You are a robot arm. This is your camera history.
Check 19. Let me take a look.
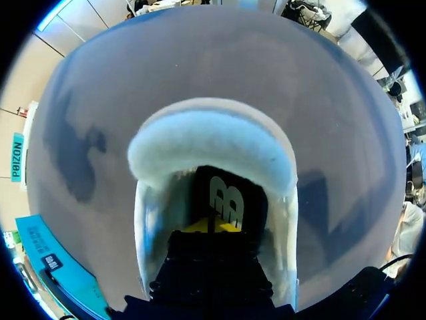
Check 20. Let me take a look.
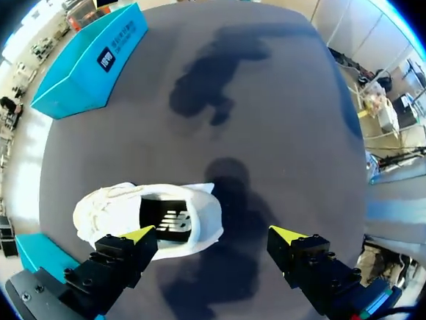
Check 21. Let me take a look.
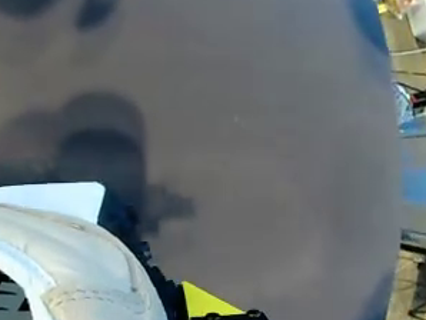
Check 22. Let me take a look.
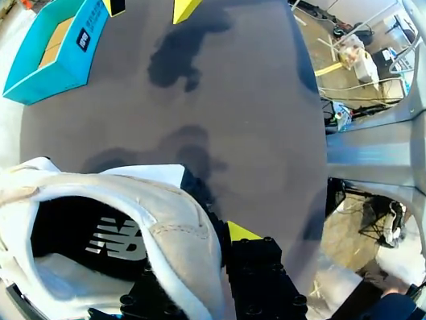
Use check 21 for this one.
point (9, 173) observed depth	18.6 centimeters.
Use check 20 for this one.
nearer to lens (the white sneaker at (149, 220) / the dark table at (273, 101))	The white sneaker.
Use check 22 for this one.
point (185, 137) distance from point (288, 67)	34.1 centimeters.
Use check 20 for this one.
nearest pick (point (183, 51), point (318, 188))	Point (318, 188).
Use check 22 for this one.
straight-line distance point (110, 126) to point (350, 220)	215.4 centimeters.
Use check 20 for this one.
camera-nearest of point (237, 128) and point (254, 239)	Point (254, 239).
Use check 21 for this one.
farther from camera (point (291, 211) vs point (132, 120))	Point (291, 211).
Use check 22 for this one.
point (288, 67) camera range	38.9 centimeters.
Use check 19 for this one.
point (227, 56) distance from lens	15.4 centimeters.
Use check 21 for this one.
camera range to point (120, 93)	21.9 centimeters.
